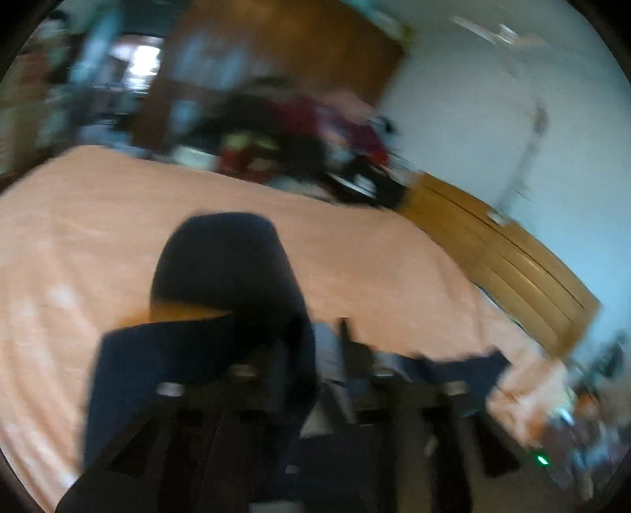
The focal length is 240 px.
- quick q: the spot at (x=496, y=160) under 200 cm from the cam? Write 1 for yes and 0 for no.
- 1
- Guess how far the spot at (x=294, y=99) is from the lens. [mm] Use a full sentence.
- From the viewpoint of this photo, the spot at (x=294, y=99) is 1243 mm away.
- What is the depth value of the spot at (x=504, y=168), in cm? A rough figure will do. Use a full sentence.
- Looking through the camera, the spot at (x=504, y=168) is about 102 cm away.
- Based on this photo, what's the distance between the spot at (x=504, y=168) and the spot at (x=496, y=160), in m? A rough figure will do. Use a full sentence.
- The distance separating the spot at (x=504, y=168) and the spot at (x=496, y=160) is roughly 0.08 m.
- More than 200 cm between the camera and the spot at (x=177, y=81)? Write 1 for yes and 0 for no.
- 0
